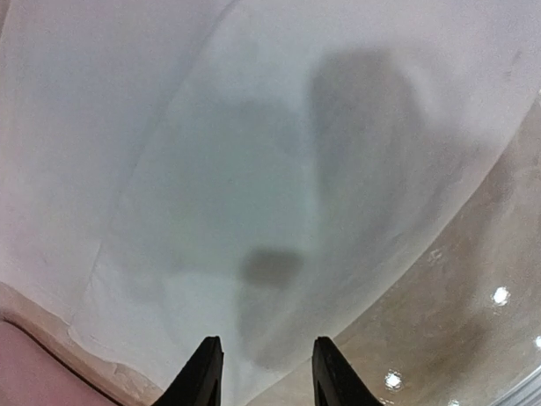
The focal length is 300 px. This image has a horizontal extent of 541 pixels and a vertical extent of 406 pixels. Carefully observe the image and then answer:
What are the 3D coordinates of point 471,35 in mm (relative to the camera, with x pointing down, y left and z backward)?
(-65, -79, -86)

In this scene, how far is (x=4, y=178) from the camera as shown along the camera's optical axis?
0.456 ft

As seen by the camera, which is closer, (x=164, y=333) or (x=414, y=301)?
(x=414, y=301)

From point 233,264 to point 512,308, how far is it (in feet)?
0.535

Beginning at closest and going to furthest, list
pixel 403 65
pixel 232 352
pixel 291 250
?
pixel 403 65
pixel 291 250
pixel 232 352

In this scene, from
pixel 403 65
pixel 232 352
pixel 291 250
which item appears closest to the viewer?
pixel 403 65

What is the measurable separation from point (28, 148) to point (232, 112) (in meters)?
0.124

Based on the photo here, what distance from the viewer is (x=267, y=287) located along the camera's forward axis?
138mm

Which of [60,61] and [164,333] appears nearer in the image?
[60,61]

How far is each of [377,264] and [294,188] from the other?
52 mm

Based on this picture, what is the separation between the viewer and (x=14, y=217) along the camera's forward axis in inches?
5.86

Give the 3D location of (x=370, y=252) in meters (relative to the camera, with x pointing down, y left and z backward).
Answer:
(0.022, -0.044, -0.125)

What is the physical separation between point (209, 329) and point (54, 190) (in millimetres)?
116

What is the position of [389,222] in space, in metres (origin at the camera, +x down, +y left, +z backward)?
(0.008, -0.050, -0.119)

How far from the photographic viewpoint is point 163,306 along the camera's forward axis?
15.3 cm

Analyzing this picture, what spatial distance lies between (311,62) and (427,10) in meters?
0.051

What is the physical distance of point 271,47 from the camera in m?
0.099

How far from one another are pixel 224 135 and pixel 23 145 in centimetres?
12.5

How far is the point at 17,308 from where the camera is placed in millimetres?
189

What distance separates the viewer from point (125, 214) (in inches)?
5.27

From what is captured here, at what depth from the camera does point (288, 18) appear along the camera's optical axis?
0.309ft

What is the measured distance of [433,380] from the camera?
6.09 inches
